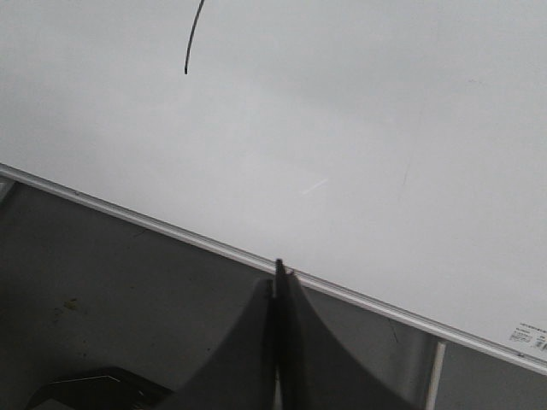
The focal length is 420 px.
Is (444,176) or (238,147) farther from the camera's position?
(238,147)

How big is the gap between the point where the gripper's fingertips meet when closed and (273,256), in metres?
0.360

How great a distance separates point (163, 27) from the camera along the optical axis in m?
0.380

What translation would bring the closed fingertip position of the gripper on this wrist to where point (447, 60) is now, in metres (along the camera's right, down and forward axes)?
(0.129, -0.133, 0.202)

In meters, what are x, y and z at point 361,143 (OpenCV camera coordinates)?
(0.080, -0.046, 0.374)

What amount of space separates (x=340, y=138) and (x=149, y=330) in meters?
0.933

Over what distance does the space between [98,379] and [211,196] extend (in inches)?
29.02

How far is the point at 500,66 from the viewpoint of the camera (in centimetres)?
31.0

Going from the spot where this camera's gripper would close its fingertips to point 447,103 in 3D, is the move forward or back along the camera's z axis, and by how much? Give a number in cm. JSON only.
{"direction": "forward", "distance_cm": 21.8}

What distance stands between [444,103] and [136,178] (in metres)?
0.327

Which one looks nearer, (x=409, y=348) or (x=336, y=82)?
(x=336, y=82)

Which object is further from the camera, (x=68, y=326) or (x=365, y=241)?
(x=68, y=326)

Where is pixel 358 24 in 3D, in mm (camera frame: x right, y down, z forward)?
(67, -131, 326)

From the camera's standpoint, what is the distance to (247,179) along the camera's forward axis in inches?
17.06

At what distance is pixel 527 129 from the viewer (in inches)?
12.82

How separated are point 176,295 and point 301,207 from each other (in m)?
0.830

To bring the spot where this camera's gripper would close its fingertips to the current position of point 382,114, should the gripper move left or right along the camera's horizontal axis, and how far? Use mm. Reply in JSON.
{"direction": "right", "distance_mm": 91}

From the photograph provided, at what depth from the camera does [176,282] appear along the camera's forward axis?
46.31 inches

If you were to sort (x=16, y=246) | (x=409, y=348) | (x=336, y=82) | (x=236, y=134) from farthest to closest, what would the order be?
(x=16, y=246)
(x=409, y=348)
(x=236, y=134)
(x=336, y=82)

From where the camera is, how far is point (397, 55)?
328 mm

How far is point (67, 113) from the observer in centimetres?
46.3

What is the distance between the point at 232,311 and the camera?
1139 mm

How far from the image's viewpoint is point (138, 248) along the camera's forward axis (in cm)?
121.9

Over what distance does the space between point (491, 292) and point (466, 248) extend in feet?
0.184

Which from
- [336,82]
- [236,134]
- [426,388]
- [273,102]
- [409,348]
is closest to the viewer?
[336,82]

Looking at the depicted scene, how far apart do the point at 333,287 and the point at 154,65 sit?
296 mm

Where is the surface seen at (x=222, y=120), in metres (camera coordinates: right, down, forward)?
(-0.047, -0.072, 0.408)
